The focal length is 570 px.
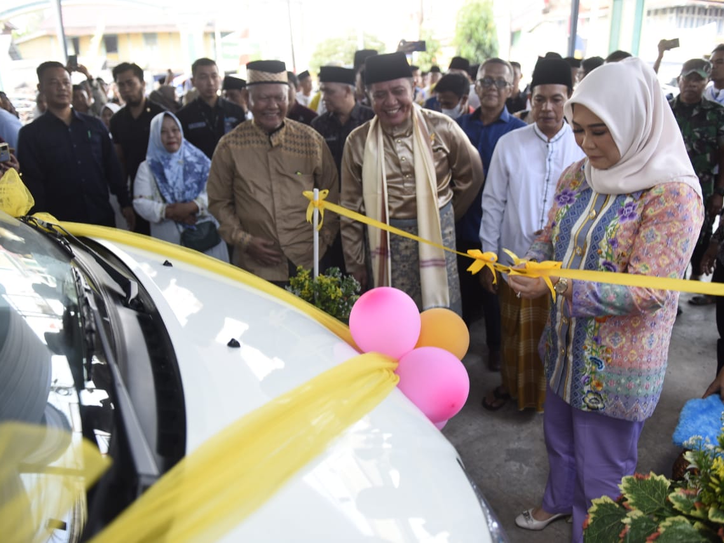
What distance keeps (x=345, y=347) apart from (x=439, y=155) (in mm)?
1797

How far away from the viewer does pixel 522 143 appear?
3.09 metres

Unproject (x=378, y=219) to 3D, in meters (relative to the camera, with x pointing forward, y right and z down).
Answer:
(3.13, 0.09, -0.29)

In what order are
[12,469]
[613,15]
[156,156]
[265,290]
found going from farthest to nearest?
[613,15]
[156,156]
[265,290]
[12,469]

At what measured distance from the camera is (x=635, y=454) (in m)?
2.19

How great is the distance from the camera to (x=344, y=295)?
2.27 m

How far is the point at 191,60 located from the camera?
20178mm

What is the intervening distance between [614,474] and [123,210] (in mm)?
4061

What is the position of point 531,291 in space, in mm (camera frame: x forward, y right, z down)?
(1913, 571, 67)

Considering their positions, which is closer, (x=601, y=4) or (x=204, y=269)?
(x=204, y=269)

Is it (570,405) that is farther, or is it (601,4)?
(601,4)

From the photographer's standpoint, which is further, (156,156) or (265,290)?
(156,156)

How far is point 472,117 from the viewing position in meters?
4.15

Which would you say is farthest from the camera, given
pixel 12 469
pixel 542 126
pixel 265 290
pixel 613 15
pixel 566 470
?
pixel 613 15

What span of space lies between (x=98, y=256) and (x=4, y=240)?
41 centimetres

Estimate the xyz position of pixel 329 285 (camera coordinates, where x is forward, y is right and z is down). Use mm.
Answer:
(2197, -125, 53)

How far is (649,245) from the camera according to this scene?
71.0 inches

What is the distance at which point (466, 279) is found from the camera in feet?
14.8

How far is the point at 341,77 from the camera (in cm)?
472

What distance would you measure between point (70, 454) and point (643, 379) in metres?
1.77

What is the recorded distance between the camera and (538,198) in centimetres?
307

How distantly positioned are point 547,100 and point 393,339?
191 centimetres

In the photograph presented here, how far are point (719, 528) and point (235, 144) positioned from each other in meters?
2.89
